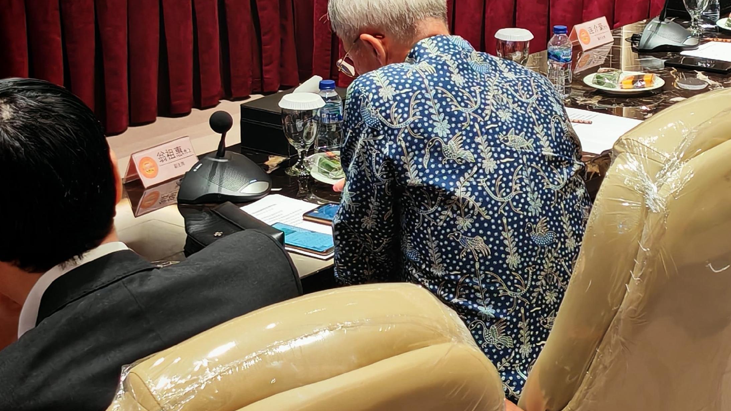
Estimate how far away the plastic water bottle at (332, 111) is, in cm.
232.2
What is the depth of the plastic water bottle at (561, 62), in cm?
274.6
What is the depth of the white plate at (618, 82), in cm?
275.2
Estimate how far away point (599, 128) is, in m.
2.48
